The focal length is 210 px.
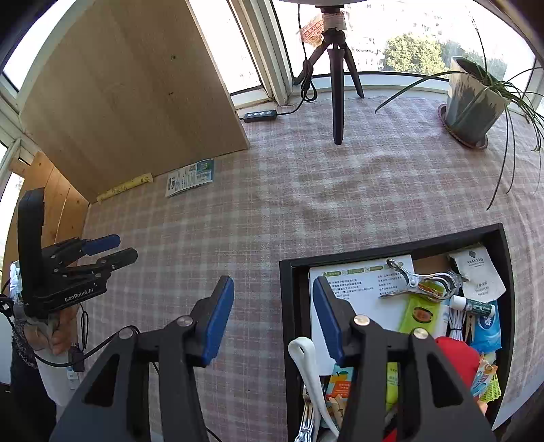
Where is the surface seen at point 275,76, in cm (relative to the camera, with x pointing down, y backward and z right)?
(-27.6, -31.1, 0.6)

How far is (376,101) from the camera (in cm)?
32.1

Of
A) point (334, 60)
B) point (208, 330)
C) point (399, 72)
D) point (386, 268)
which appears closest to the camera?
point (208, 330)

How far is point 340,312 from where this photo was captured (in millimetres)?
81

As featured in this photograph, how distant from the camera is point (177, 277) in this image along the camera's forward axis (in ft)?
0.963

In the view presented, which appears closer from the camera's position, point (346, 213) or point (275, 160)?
point (346, 213)

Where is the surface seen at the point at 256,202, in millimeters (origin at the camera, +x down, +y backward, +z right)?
(-36, -304, -22)

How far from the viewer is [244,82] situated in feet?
1.216

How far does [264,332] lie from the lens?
9.28 inches

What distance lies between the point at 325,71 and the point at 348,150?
22.0cm

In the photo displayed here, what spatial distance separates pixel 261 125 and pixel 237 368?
403mm

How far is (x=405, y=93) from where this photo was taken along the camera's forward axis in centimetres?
31.4

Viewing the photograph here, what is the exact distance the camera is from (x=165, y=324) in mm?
270

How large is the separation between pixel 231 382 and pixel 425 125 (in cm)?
52.6

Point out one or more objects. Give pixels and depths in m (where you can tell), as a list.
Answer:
- green packet [420,315]: 0.153 m
- potted plant [473,102]
- metal clip [422,281]: 0.161 m
- red pouch [459,354]
- power strip [260,116]: 0.357 m
- white printed sheet [360,282]: 0.192 m

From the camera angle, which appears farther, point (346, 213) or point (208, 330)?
point (346, 213)

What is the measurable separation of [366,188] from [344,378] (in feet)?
0.781

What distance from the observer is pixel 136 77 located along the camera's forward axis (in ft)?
0.676
